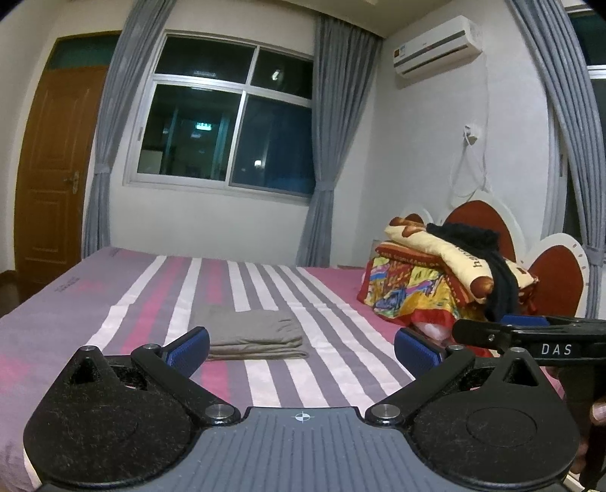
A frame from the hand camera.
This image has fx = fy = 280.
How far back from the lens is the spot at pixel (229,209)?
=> 2.25 meters
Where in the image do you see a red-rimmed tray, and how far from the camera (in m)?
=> red-rimmed tray not visible
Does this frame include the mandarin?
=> nope
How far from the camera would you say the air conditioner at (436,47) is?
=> 1.41 meters
